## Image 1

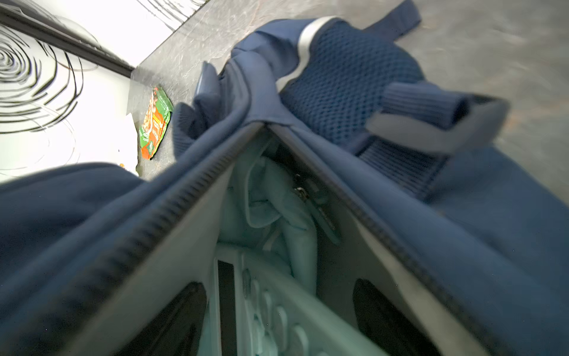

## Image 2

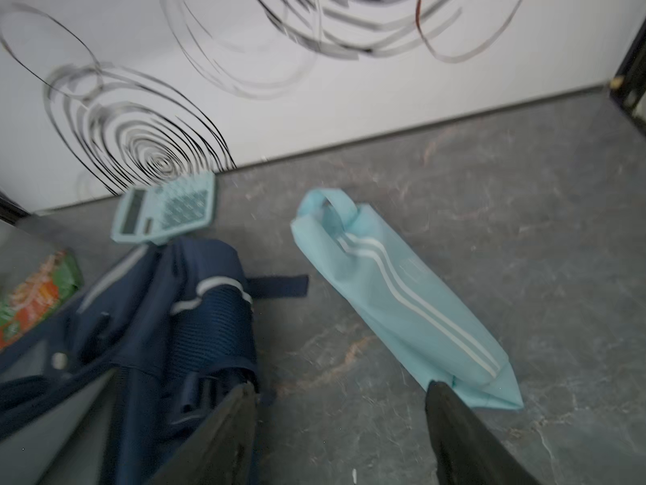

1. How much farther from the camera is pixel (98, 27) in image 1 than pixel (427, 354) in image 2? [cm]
33.3
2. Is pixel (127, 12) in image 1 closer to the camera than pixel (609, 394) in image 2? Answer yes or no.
no
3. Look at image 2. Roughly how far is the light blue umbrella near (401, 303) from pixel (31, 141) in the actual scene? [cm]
73.5
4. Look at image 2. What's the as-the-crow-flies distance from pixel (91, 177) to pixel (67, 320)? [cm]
45.9
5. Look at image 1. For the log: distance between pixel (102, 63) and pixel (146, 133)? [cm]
33.9
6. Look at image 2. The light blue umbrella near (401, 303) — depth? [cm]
22.1
